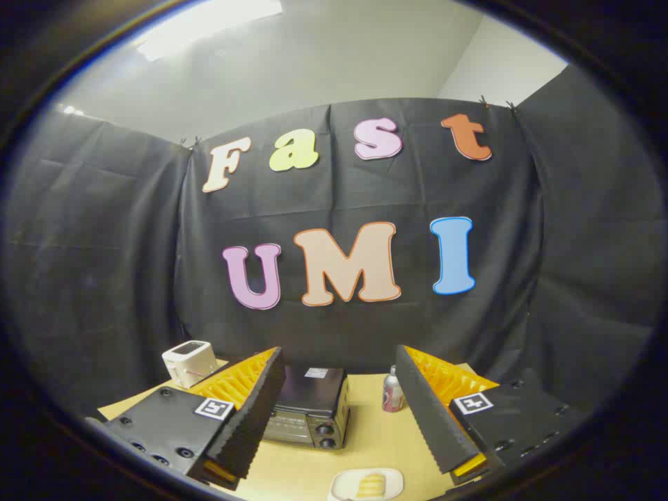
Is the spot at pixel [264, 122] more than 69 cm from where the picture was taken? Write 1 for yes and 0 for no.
1
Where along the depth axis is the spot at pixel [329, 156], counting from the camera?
Looks like 82.3 cm.
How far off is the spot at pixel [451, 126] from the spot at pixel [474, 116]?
Roughly 16.7 cm in a straight line.
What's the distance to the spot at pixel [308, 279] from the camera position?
The depth is 82.2 cm.
